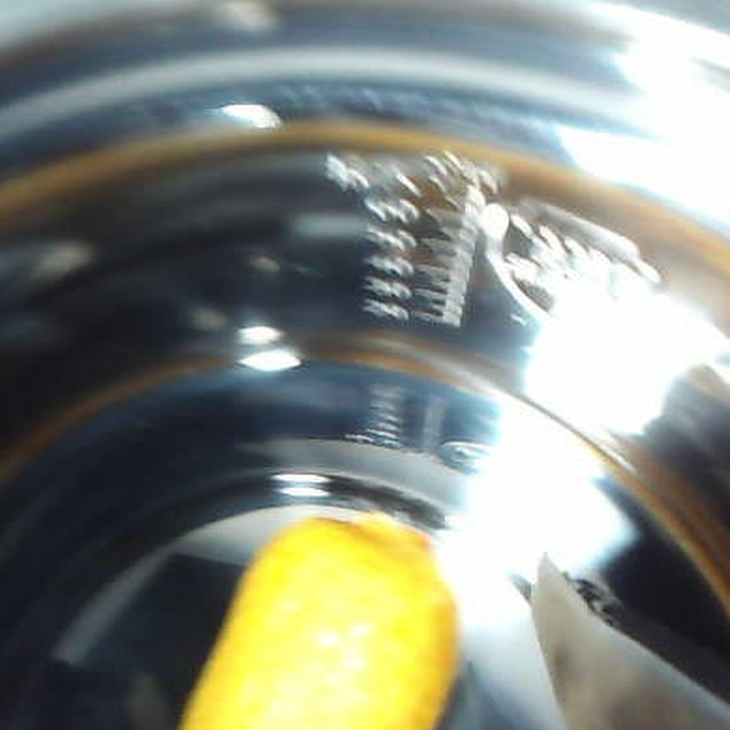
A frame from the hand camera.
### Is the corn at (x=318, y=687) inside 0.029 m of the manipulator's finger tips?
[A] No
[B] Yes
[A]

